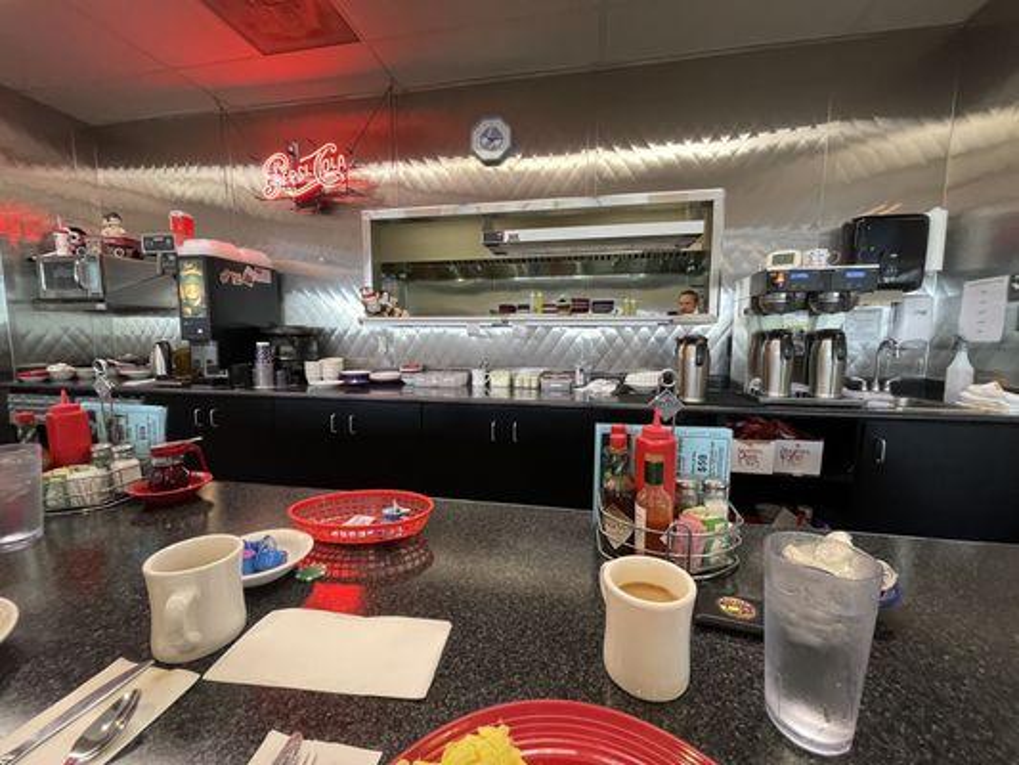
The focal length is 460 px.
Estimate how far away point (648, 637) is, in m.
0.519
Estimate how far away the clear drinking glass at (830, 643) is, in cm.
48.8
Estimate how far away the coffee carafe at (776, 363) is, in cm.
227.3
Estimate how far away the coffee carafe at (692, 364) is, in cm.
239.8
